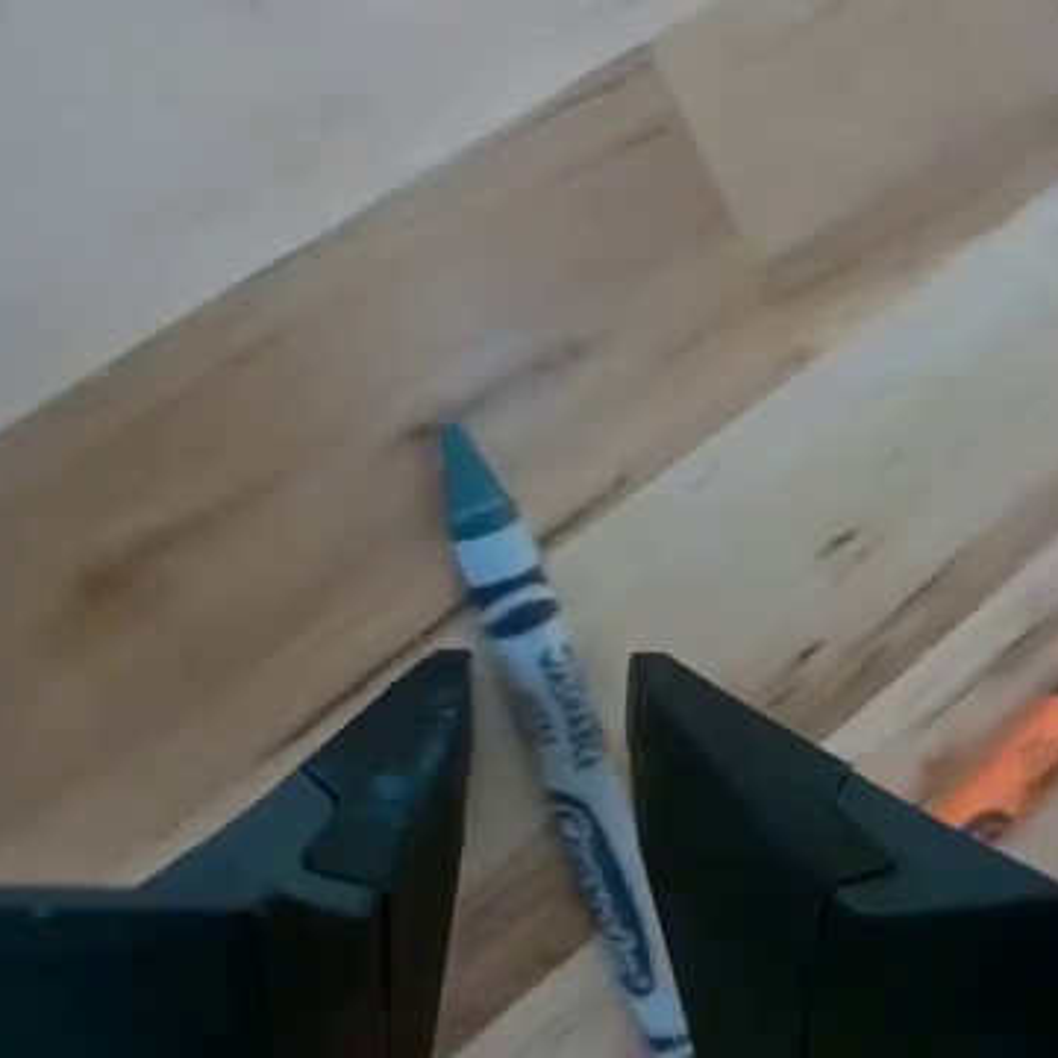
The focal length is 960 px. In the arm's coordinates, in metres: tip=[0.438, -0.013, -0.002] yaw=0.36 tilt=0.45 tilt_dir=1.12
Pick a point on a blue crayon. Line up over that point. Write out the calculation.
Blue crayon: at (521, 630)
Spot straight below the gripper: (555, 702)
Error right in the picture ≈ -0.004 m
Error up in the picture ≈ 0.009 m
Picture right, in the arm's axes = (cos(yaw), sin(yaw)) = (cos(0.36), sin(0.36)) = (0.936, 0.352)
Picture up, in the arm's axes = (-sin(yaw), cos(yaw)) = (-0.352, 0.936)
Move = error right * picture right + error up * picture up = -0.004 * (0.936, 0.352) + 0.009 * (-0.352, 0.936) = (-0.007, 0.007) m
New position = tip + move = (0.438, -0.013) + (-0.007, 0.007) = (0.431, -0.006) m
Distance to move = sqrt((-0.007)^2 + 0.007^2) = 0.010 m
Lined up before moving (within 0.02 m)? 0.010 < 0.02, so yes
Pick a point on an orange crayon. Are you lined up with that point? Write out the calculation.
Orange crayon: at (1056, 721)
Spot straight below the gripper: (555, 702)
Error right in the picture ≈ 0.077 m
Error up in the picture ≈ -0.008 m
Picture right, in the arm's axes = (cos(yaw), sin(yaw)) = (cos(0.36), sin(0.36)) = (0.936, 0.352)
Picture up, in the arm's axes = (-sin(yaw), cos(yaw)) = (-0.352, 0.936)
Move = error right * picture right + error up * picture up = 0.077 * (0.936, 0.352) + (-0.008) * (-0.352, 0.936) = (0.075, 0.020) m
New position = tip + move = (0.438, -0.013) + (0.075, 0.020) = (0.513, 0.007) m
Distance to move = sqrt(0.075^2 + 0.020^2) = 0.078 m
Lined up (within 0.02 m)? 0.078 >= 0.02, so no
